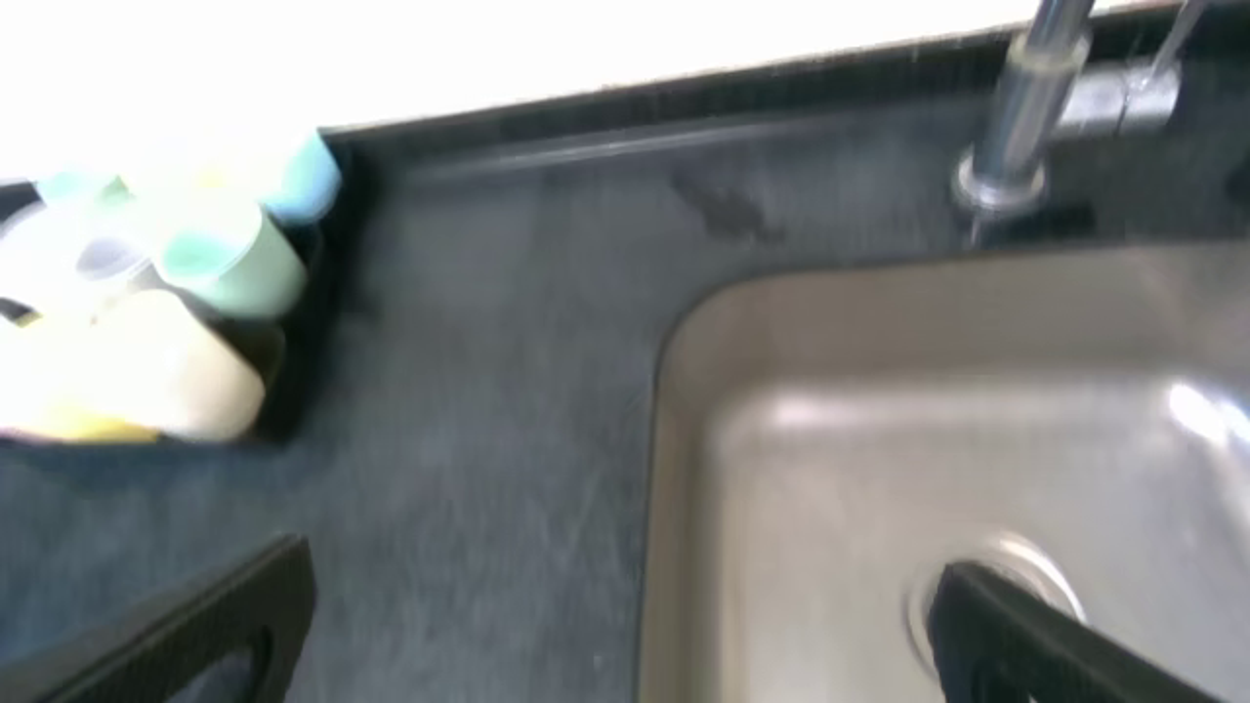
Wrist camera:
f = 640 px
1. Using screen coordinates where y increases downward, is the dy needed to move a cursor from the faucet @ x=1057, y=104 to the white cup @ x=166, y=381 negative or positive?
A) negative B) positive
B
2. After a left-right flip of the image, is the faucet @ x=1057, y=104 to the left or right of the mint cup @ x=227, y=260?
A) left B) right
A
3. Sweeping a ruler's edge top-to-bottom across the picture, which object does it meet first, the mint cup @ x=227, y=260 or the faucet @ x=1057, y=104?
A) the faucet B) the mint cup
A
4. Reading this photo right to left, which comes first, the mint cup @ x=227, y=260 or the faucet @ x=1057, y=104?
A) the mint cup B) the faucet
B
